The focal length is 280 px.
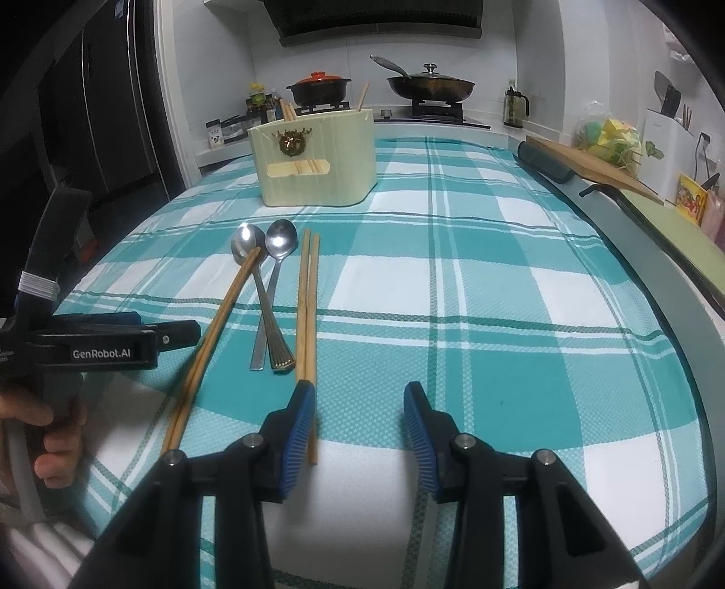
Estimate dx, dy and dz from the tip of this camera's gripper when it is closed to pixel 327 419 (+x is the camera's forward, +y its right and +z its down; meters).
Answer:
(0.016, -0.018, 0.022)

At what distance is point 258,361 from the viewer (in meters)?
0.18

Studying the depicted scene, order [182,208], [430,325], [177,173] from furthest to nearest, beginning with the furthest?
1. [177,173]
2. [182,208]
3. [430,325]

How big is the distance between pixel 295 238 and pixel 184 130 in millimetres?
857

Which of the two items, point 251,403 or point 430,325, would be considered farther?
point 430,325

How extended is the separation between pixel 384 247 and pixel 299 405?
200mm

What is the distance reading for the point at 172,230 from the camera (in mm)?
384

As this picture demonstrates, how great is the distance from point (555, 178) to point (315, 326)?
19.04 inches

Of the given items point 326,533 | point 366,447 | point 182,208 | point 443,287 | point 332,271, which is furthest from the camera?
point 182,208

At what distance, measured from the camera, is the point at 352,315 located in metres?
0.20

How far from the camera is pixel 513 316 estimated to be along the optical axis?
0.19 metres

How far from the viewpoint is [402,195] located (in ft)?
1.18

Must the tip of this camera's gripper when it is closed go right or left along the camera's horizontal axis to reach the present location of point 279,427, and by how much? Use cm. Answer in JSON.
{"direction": "left", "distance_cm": 2.7}

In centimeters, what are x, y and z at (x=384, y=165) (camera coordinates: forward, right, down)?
(48.7, 5.2, -28.9)

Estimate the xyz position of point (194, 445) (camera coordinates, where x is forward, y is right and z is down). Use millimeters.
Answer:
(132, -98, 79)

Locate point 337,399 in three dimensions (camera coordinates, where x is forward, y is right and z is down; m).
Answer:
(0.155, -0.012, 0.049)

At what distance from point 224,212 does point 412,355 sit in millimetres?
381

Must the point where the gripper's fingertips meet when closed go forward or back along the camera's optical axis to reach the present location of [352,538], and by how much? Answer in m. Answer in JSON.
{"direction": "back", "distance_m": 0.032}

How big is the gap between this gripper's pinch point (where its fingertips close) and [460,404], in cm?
6.0

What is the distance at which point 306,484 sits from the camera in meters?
0.12

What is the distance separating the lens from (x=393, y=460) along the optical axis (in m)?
0.12

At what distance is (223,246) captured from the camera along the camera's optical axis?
12.08 inches

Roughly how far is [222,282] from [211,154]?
81.7 cm

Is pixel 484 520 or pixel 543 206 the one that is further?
pixel 543 206

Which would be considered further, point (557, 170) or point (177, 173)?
point (177, 173)

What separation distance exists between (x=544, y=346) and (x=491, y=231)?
6.55 inches

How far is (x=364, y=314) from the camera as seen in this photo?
0.667ft
